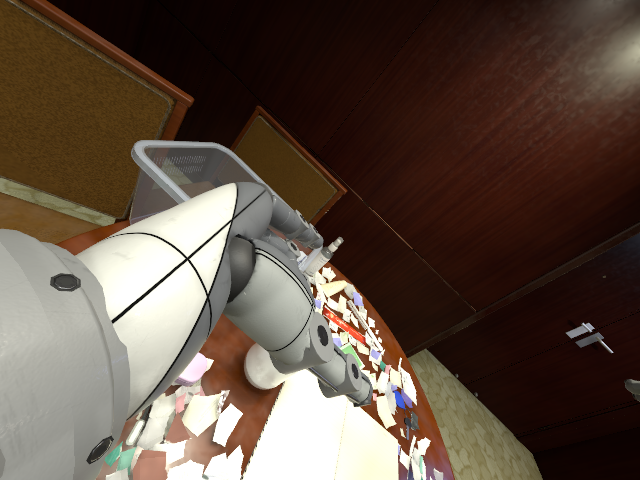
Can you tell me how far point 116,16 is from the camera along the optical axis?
1468 millimetres

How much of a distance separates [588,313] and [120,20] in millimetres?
3904

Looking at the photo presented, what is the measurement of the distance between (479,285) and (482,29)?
1.286 m

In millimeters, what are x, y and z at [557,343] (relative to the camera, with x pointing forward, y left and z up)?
(2092, -2034, -886)

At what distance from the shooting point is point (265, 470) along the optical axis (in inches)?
13.12

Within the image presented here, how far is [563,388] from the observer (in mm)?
2196

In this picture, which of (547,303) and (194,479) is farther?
(547,303)

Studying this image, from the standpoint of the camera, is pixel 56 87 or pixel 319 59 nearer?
pixel 56 87

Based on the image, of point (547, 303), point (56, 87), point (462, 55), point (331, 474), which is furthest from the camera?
point (547, 303)

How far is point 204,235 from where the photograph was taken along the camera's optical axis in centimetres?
7.4

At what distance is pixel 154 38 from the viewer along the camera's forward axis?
5.252 ft

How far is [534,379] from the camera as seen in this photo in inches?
88.71

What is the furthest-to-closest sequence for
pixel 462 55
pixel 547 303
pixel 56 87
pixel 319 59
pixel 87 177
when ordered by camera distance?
pixel 547 303
pixel 319 59
pixel 462 55
pixel 87 177
pixel 56 87

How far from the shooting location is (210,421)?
33.1 centimetres

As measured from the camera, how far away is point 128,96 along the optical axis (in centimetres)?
55.7

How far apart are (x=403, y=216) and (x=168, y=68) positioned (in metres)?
1.828

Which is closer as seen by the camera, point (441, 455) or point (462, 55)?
point (441, 455)

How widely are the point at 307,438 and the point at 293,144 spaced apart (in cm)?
100.7

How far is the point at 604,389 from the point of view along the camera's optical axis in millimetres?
2090

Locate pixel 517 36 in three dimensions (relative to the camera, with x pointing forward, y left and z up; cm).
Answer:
(107.1, -86.6, 89.2)

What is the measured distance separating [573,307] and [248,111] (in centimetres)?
287.5

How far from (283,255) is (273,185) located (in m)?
1.085

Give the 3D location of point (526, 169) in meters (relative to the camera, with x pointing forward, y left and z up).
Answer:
(1.208, -1.021, 0.349)
